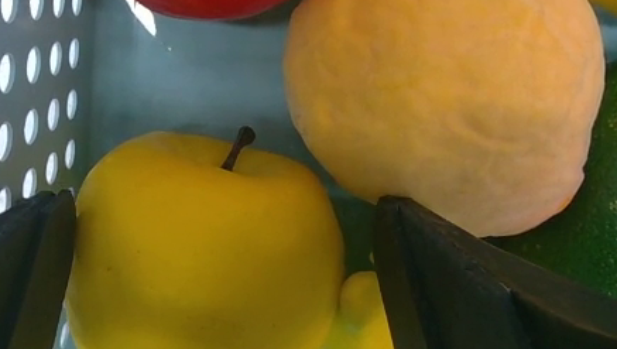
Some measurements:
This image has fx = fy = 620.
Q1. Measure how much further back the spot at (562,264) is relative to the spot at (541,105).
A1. 43 millimeters

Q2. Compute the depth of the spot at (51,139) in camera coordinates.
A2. 154 millimeters

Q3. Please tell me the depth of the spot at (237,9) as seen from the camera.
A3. 140 millimeters

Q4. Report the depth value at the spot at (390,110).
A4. 134 millimeters

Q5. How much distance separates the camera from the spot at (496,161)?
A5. 136 millimeters

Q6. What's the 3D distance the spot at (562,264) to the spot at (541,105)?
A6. 61 millimeters

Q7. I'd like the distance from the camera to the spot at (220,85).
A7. 197 millimeters

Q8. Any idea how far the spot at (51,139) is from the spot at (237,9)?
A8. 61 millimeters

